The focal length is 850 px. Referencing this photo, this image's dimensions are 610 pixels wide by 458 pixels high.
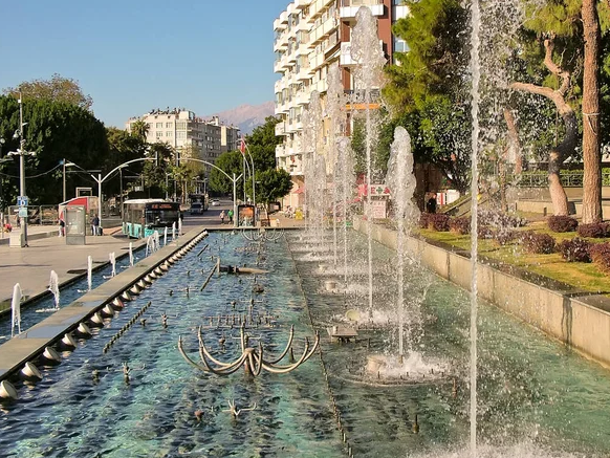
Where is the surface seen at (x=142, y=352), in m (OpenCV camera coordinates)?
(-2.56, 1.94, 13.39)

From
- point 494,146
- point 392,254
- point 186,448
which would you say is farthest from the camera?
point 494,146

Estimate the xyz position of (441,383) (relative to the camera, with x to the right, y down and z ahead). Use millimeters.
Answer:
(1783, 2009, 11120)

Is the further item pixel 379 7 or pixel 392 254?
pixel 379 7

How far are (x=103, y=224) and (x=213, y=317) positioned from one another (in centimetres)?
4517

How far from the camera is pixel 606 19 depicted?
89.9 feet

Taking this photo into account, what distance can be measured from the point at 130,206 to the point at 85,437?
46.5 m

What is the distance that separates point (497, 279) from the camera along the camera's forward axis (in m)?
17.6

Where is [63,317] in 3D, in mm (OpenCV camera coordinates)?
(-4381, 1597, 15496)

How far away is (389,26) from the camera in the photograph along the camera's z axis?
6218 cm

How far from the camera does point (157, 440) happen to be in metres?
8.89

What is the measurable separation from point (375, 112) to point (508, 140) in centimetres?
1515

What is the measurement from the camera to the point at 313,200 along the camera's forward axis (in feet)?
170

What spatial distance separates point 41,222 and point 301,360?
5295 cm

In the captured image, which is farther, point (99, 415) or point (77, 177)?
point (77, 177)

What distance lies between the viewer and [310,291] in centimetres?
2039

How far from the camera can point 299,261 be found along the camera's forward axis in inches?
1136

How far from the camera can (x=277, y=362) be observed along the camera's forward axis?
1192 centimetres

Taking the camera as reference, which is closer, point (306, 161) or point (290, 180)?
point (306, 161)

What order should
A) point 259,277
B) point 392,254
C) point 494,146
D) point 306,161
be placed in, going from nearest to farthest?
point 259,277 → point 392,254 → point 494,146 → point 306,161

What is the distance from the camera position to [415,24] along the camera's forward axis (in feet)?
110

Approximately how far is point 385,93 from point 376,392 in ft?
88.4

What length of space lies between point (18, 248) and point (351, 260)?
649 inches
